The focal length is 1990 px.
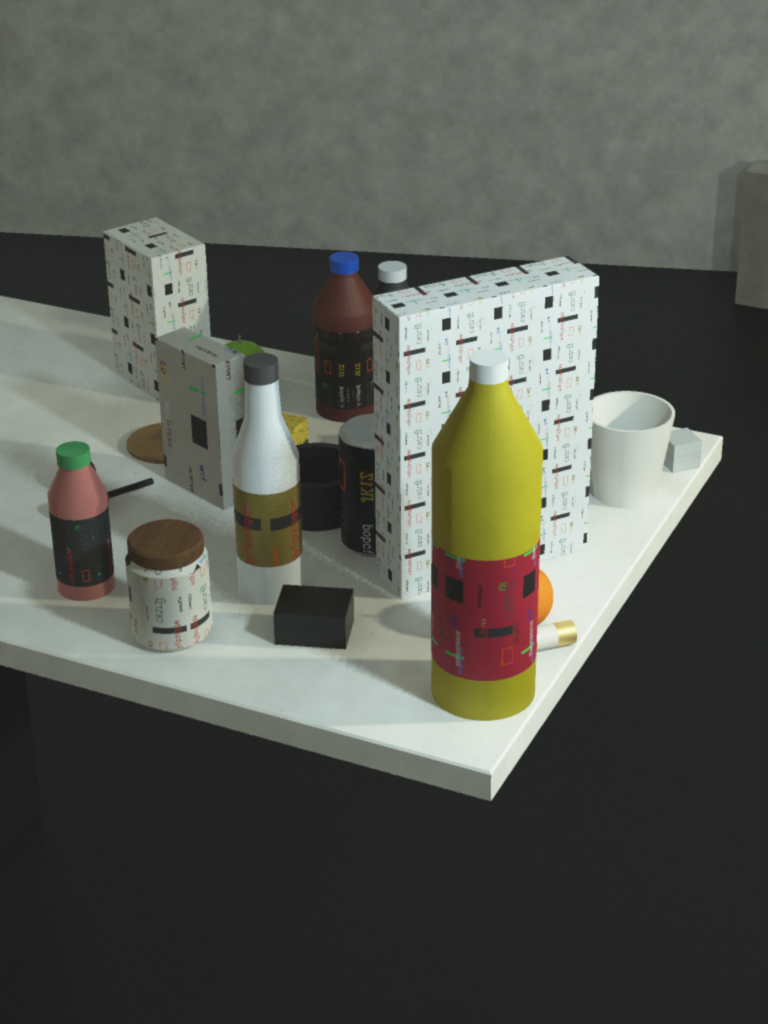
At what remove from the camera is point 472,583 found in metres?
1.578

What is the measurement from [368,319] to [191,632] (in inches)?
18.85

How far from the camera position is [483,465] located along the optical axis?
5.011 feet

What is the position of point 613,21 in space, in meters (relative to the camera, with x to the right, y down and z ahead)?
(0.493, -1.054, 4.267)

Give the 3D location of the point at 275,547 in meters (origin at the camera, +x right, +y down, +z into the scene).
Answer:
(-0.097, 0.032, 1.772)

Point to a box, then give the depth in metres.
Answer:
(436, 375), 1.711 metres

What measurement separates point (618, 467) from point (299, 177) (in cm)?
277.6

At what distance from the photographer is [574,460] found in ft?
5.981

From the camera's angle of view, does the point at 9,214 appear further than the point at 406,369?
Yes

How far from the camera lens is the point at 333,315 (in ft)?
6.738

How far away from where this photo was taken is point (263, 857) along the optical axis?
8.997ft

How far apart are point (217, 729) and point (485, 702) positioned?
1.420m

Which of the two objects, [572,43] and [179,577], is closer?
[179,577]

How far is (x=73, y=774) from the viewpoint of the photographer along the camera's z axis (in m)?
2.910

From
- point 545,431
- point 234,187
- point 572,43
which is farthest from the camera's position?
point 234,187

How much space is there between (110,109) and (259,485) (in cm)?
300.3

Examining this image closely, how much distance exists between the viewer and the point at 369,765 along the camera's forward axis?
1.635 meters

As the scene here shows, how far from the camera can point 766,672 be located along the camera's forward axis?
10.229ft
